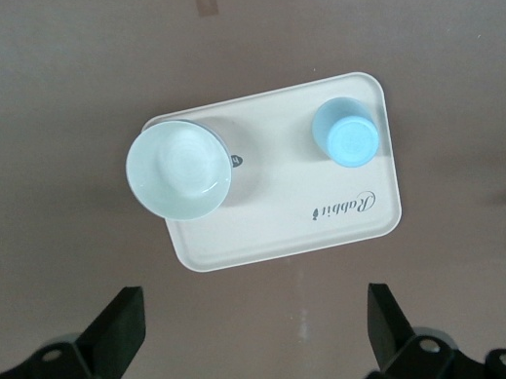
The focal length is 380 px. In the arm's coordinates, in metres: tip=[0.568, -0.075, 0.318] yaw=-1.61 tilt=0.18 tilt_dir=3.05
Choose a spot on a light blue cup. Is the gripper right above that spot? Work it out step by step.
Light blue cup: at (344, 131)
Where the gripper would land: (275, 130)
Error right in the picture ≈ 0.073 m
Error up in the picture ≈ 0.016 m
Picture right, in the arm's axes = (cos(yaw), sin(yaw)) = (cos(-1.61), sin(-1.61)) = (-0.039, -0.999)
Picture up, in the arm's axes = (-sin(yaw), cos(yaw)) = (0.999, -0.039)
Move = error right · picture right + error up · picture up = 0.073 · (-0.039, -0.999) + 0.016 · (0.999, -0.039) = (0.013, -0.074) m
Goal = tip + move = (0.568, -0.075) + (0.013, -0.074) = (0.581, -0.149) m
Distance to move = √(0.013² + (-0.074)²) = 0.075 m
Lined up (within 0.02 m)? 0.075 ≥ 0.02, so no
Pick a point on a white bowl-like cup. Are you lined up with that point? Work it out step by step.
White bowl-like cup: at (177, 167)
Where the gripper would land: (275, 130)
Error right in the picture ≈ -0.122 m
Error up in the picture ≈ -0.039 m
Picture right, in the arm's axes = (cos(yaw), sin(yaw)) = (cos(-1.61), sin(-1.61)) = (-0.039, -0.999)
Picture up, in the arm's axes = (-sin(yaw), cos(yaw)) = (0.999, -0.039)
Move = error right · picture right + error up · picture up = -0.122 · (-0.039, -0.999) + (-0.039) · (0.999, -0.039) = (-0.034, 0.123) m
Goal = tip + move = (0.568, -0.075) + (-0.034, 0.123) = (0.534, 0.048) m
Distance to move = √((-0.034)² + 0.123²) = 0.128 m
Lined up (within 0.02 m)? 0.128 ≥ 0.02, so no
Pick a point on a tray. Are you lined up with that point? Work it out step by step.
Tray: at (292, 203)
Where the gripper would land: (275, 130)
Error right in the picture ≈ 0.020 m
Error up in the picture ≈ -0.098 m
Picture right, in the arm's axes = (cos(yaw), sin(yaw)) = (cos(-1.61), sin(-1.61)) = (-0.039, -0.999)
Picture up, in the arm's axes = (-sin(yaw), cos(yaw)) = (0.999, -0.039)
Move = error right · picture right + error up · picture up = 0.020 · (-0.039, -0.999) + (-0.098) · (0.999, -0.039) = (-0.099, -0.016) m
Goal = tip + move = (0.568, -0.075) + (-0.099, -0.016) = (0.469, -0.091) m
Distance to move = √((-0.099)² + (-0.016)²) = 0.100 m
Lined up (within 0.02 m)? 0.100 ≥ 0.02, so no
